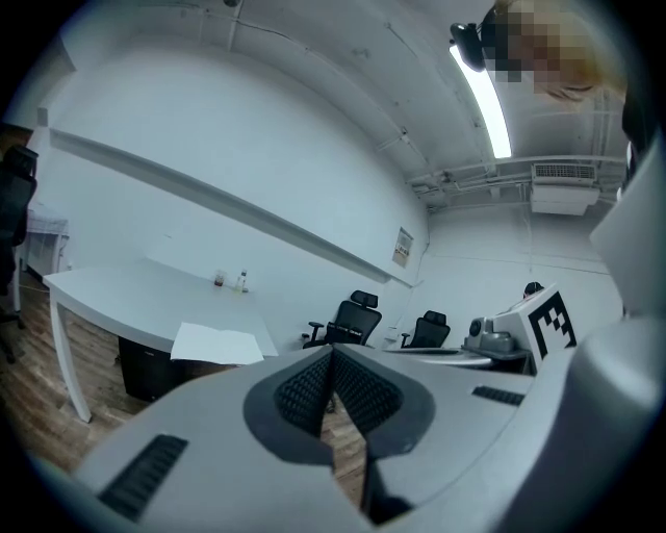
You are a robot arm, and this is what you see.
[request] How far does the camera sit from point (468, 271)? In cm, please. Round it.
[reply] Close to 207 cm.
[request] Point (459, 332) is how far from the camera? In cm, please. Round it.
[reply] Point (459, 332) sits about 190 cm away.
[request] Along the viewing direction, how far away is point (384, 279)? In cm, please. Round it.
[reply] Looks like 240 cm.
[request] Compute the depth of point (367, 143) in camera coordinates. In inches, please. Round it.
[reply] I'd estimate 71 in.
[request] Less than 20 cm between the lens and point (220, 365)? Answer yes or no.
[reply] No.
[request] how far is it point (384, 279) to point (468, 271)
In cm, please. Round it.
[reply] About 142 cm.
